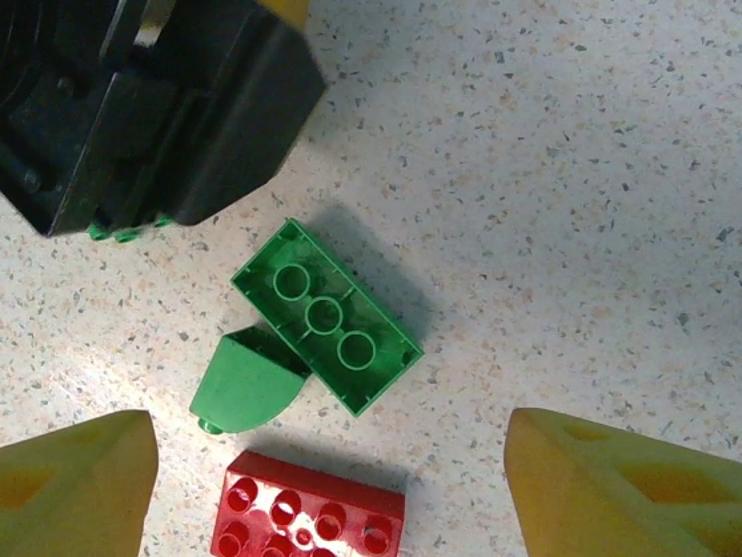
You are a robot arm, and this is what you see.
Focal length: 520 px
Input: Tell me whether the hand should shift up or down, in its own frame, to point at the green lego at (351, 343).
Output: In gripper coordinates, pointing straight at the green lego at (351, 343) requires the gripper to move down.
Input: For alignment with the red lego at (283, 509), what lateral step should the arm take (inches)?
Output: For the red lego at (283, 509): 0.6in to the left.
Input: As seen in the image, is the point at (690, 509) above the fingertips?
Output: No.
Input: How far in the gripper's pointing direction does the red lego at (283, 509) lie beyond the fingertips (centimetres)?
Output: That'd be 5.2cm.
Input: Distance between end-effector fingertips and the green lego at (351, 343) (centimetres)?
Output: Distance is 8.7cm.
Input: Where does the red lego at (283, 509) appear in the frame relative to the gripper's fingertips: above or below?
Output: The red lego at (283, 509) appears below the gripper's fingertips in the frame.
